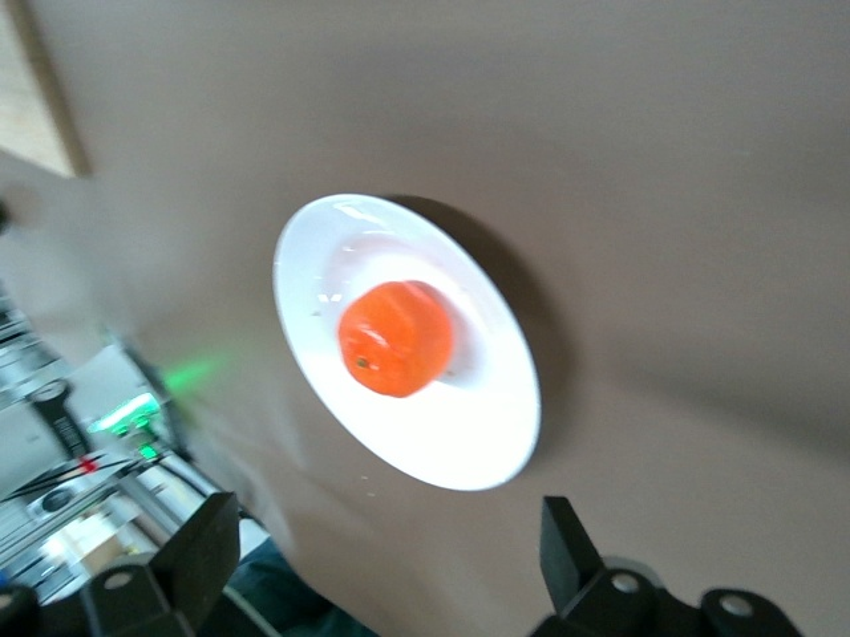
- vertically in the picture, does the orange at (393, 332) go down or up to reach the white plate at (461, 434)?
- down
- So the gripper opens to 10 cm. Is the orange at (393, 332) narrow enough for it? Reply YES or NO.
- YES
